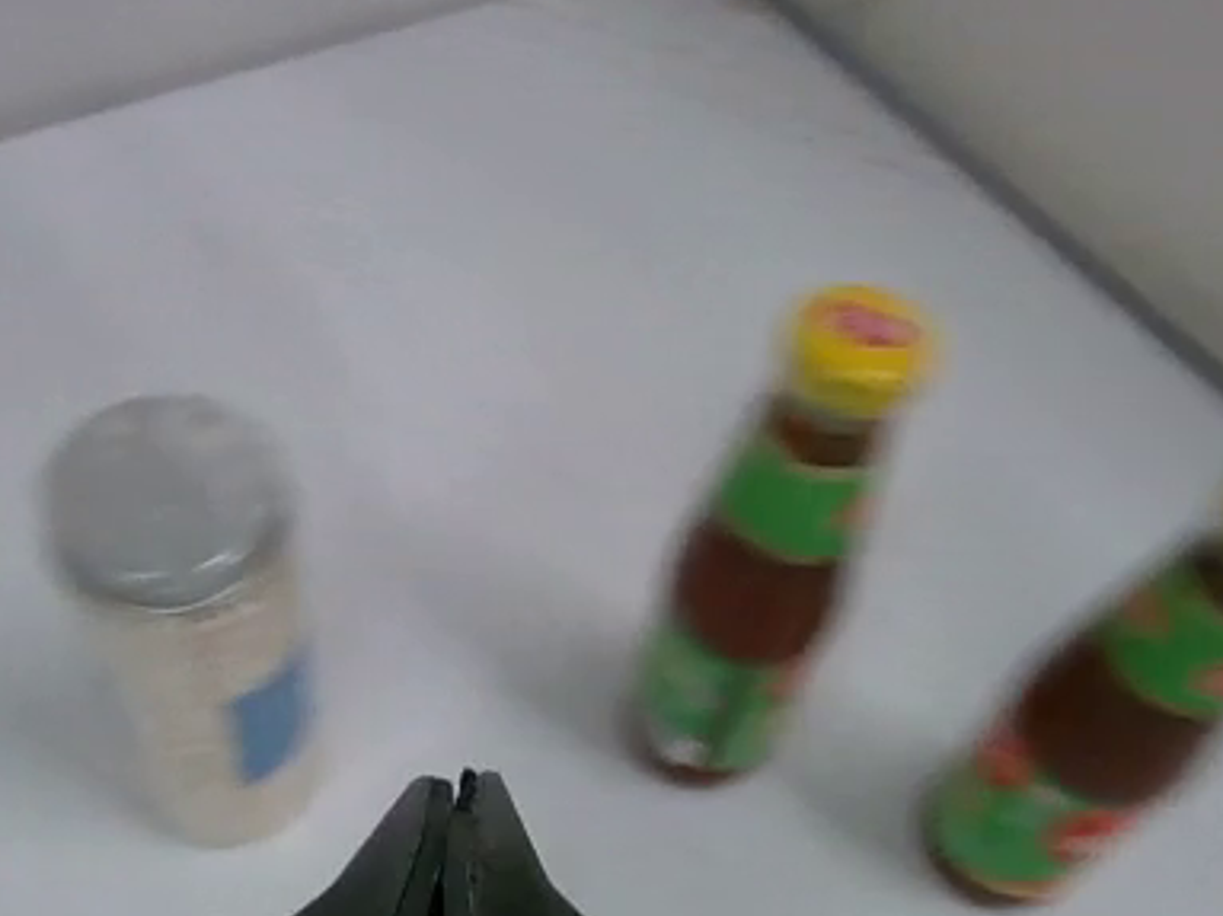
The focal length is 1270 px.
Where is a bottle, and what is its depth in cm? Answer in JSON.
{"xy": [1112, 719], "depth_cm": 32.3}
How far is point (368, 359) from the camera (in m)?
0.539
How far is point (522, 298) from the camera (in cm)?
56.8
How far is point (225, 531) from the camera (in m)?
0.305
